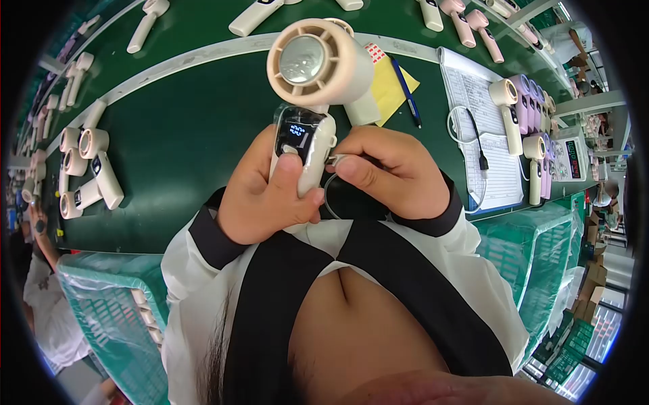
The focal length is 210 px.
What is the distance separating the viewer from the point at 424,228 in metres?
0.198

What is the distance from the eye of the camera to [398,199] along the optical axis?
0.477 ft

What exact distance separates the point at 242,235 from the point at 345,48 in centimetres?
15.1

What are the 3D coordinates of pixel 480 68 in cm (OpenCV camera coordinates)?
(33.2, -29.1, 26.9)

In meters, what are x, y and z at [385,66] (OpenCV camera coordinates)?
(0.099, -0.220, 0.265)

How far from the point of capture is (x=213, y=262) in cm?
18.1

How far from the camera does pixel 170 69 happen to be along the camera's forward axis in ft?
0.732

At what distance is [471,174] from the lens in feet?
0.958

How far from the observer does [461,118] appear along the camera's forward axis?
0.283 metres

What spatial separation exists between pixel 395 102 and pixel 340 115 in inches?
3.66

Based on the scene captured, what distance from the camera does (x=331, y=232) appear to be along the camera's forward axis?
21.5 cm

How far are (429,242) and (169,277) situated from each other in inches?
12.33

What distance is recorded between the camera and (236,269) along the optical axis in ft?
0.586

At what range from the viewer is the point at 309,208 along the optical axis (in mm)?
150

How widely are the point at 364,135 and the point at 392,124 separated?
0.164 metres

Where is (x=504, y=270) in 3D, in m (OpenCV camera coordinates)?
(0.440, 0.158, 0.339)
